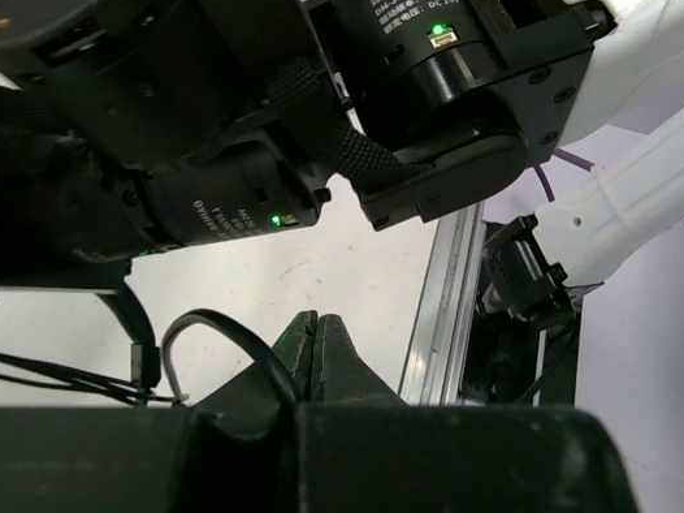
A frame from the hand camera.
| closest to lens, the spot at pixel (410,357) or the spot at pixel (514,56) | The spot at pixel (514,56). |
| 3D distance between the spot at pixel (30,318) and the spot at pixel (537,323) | 47.3 centimeters. |
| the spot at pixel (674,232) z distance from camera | 59.2 centimeters. |
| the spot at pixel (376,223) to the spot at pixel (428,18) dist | 6.6 centimeters. |
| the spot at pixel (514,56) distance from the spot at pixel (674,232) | 56.3 centimeters. |
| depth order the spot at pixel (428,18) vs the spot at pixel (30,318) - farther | The spot at pixel (30,318). |
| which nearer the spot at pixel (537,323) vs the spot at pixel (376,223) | The spot at pixel (376,223). |
